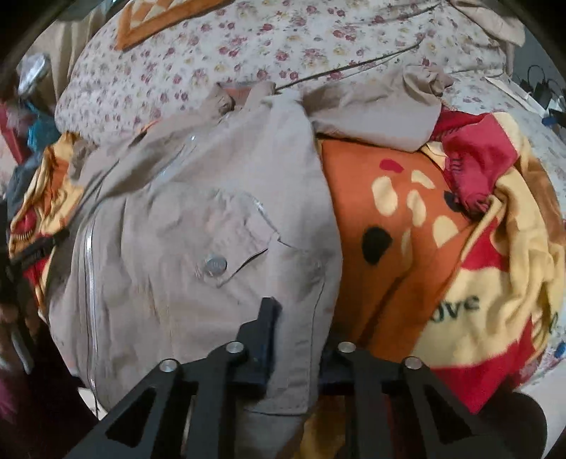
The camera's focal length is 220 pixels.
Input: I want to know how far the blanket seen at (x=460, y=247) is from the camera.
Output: 0.143 m.
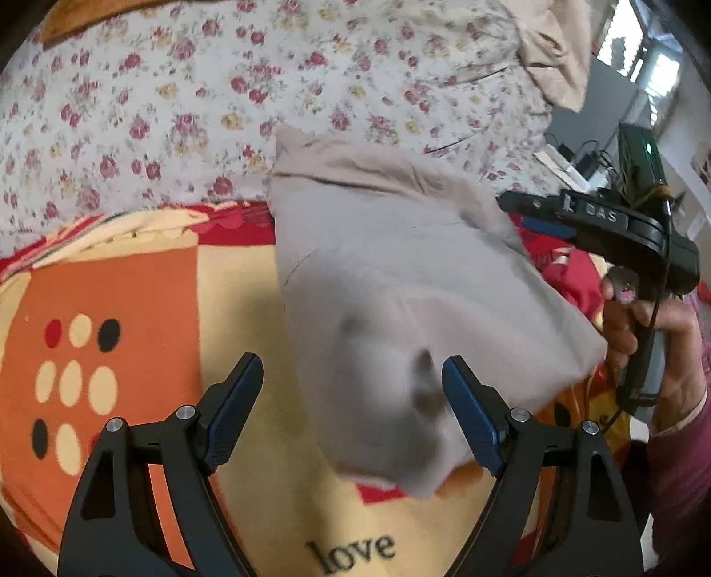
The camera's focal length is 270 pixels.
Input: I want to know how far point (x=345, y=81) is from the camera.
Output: 0.298 m.
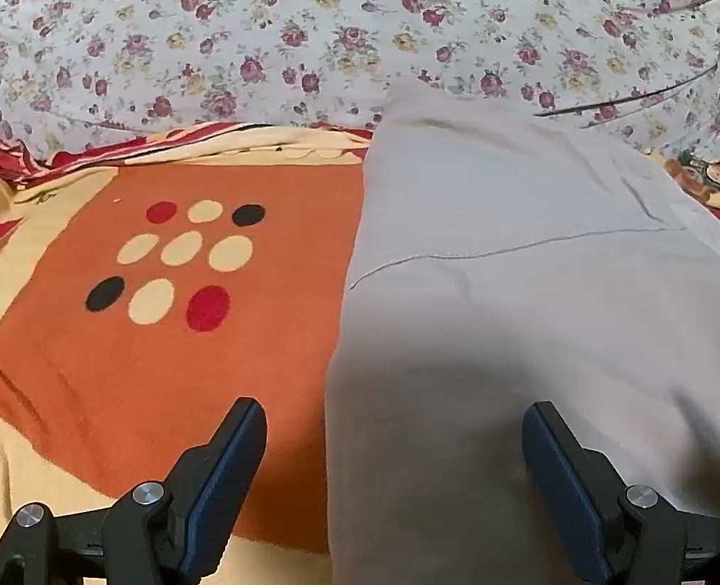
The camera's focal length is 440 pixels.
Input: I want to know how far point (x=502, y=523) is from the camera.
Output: 0.103 m.
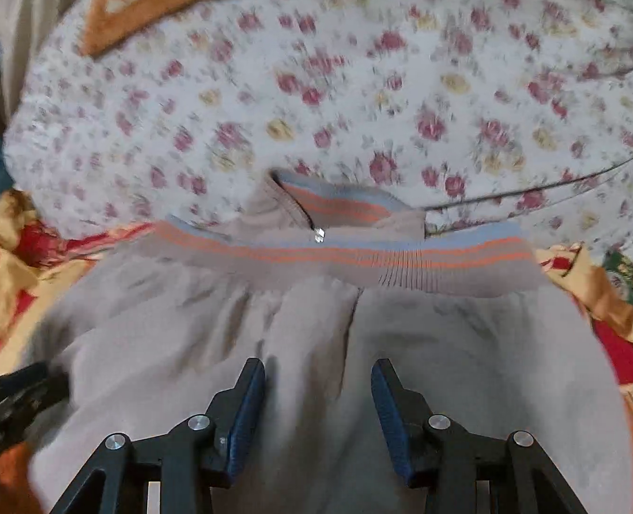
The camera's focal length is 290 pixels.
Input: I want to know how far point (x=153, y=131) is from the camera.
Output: 0.301 m.
